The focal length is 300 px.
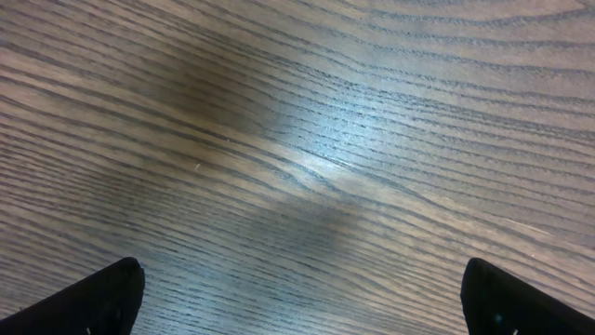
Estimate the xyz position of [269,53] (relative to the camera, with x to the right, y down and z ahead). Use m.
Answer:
(-0.015, -0.056, 0.148)

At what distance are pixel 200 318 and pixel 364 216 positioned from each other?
104 mm

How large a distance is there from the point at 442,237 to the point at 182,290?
14.5cm

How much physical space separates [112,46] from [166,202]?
78mm

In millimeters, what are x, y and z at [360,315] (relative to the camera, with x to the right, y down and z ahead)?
(35, 83, 170)

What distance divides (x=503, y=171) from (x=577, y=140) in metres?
0.048

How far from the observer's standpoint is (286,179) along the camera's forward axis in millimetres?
156

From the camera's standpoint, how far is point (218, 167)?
152 mm

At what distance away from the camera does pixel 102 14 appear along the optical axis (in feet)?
0.454

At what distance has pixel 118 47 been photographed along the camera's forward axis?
141mm

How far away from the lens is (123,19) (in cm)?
13.9

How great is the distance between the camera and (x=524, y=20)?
0.522ft

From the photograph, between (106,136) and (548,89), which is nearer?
(106,136)

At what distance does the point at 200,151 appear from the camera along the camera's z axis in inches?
5.91

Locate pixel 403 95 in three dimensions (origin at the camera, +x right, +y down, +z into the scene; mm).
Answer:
(55, -38, 157)

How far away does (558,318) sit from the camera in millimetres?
60

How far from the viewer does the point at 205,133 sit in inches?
5.88

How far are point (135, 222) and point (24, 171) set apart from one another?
56 mm

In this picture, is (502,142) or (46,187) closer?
(46,187)

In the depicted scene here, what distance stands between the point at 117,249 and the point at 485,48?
0.218 meters
